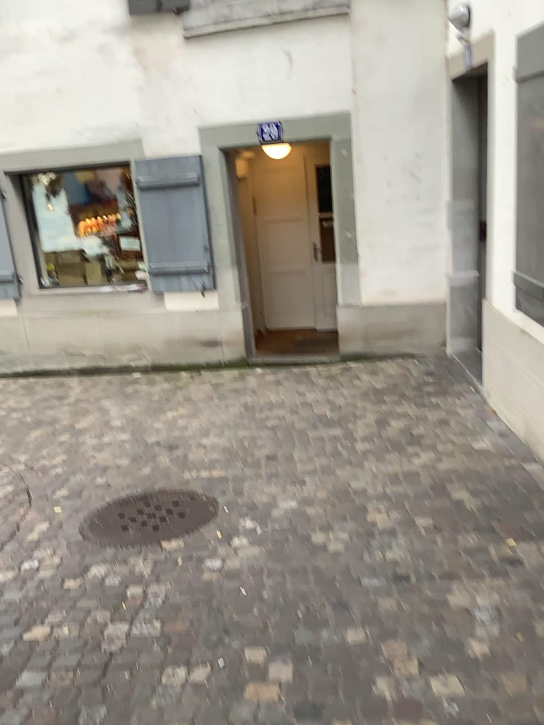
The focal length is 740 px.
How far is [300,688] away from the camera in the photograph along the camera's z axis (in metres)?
2.34

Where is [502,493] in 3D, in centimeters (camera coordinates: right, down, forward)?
(113, 64, 363)

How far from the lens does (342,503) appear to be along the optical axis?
3.74 meters

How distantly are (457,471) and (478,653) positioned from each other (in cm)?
164

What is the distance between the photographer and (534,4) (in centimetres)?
381

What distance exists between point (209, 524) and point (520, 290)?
6.95 ft

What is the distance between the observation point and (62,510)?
4096 millimetres

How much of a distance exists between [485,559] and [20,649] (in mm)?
1854

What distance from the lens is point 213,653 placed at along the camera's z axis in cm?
258

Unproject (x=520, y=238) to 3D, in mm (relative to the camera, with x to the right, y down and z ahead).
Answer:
(1356, -679, 4097)

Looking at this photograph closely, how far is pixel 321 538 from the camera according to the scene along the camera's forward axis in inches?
133

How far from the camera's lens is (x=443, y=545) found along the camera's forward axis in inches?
125

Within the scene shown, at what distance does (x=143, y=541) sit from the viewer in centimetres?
357

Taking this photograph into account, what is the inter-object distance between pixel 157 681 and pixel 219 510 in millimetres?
1411

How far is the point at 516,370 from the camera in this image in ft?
14.7

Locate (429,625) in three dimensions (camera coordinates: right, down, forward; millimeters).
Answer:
(555, 928, 2602)
